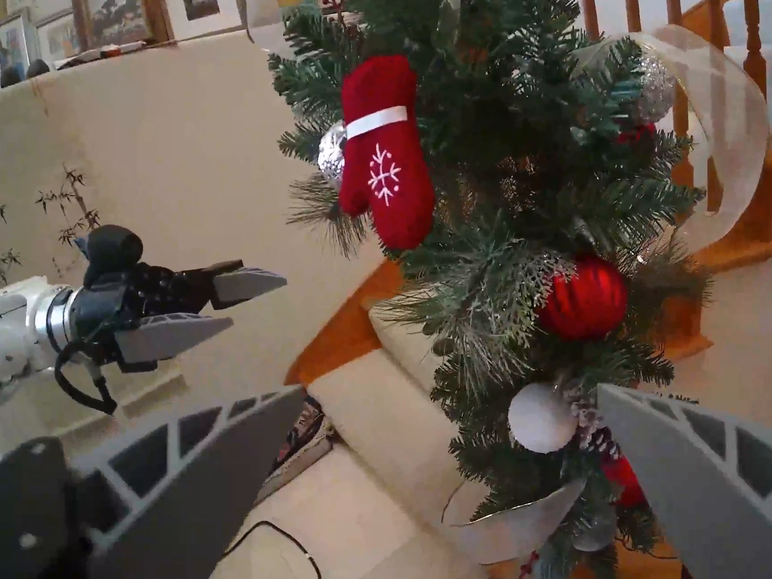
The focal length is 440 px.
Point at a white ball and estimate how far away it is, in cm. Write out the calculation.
Pixel: (540, 418)
Endpoints: (518, 393), (561, 448)
Size in pixels = sqrt((561 - 518)^2 + (448 - 393)^2) = 70 px
Physical size ≈ 6.7 cm
Depth = focal length * physical size / size in pixels = 440 * 6.7 / 70 = 42.1 cm
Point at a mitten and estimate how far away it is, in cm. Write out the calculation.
Pixel: (384, 168)
Endpoints: (386, 55), (386, 246)
Size in pixels = 246 - 55 = 191 px
Physical size ≈ 12.6 cm
Depth = focal length * physical size / size in pixels = 440 * 12.6 / 191 = 29.0 cm
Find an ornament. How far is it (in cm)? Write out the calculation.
Pixel: (329, 159)
Endpoints: (328, 183), (333, 125)
Size in pixels = sqrt((333 - 328)^2 + (183 - 125)^2) = 58 px
Physical size ≈ 5.5 cm
Depth = focal length * physical size / size in pixels = 440 * 5.5 / 58 = 41.7 cm
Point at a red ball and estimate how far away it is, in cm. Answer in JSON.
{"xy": [584, 307], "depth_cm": 33.9}
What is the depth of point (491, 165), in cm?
36.2
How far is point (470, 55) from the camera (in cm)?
33.7
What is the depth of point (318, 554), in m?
1.234
